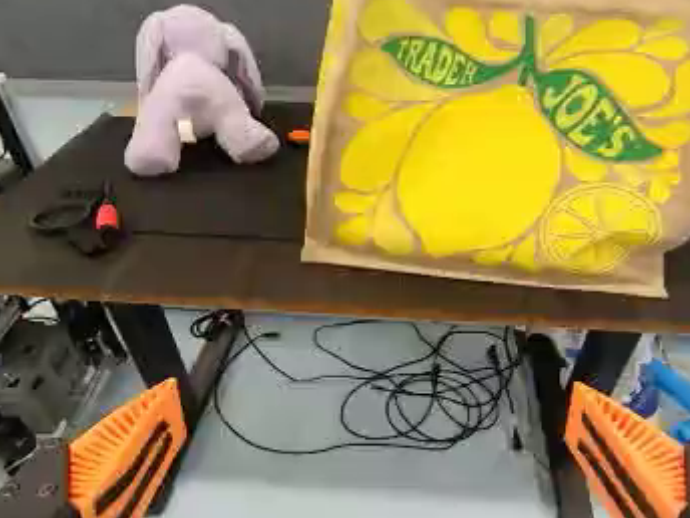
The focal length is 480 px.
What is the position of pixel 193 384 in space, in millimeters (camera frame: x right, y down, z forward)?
(-381, 321, 1213)

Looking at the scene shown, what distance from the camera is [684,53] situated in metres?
0.445

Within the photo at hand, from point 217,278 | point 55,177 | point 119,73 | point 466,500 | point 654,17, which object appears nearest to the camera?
point 654,17

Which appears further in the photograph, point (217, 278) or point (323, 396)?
point (323, 396)

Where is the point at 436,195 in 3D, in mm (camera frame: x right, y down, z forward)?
(103, -69, 540)

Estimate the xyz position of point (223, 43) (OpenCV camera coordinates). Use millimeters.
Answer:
(-209, -371, 879)

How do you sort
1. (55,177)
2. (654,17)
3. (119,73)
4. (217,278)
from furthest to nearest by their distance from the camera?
(119,73) → (55,177) → (217,278) → (654,17)

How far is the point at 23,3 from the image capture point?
1098 millimetres

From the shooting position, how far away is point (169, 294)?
0.572 meters

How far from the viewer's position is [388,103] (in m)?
0.519

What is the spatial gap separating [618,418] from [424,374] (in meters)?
1.144

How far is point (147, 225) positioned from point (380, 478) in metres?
0.713

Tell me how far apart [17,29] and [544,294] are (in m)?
1.240

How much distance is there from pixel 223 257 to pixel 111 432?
0.488m

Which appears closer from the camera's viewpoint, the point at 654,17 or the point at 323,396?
the point at 654,17

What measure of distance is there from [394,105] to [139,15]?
0.819 metres

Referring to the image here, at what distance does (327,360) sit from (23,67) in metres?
1.005

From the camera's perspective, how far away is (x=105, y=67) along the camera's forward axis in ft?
3.775

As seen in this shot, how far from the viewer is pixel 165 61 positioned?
2.757 ft

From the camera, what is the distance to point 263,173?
2.624ft

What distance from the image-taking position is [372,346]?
4.406 feet

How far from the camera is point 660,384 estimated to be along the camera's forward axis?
105.8 cm
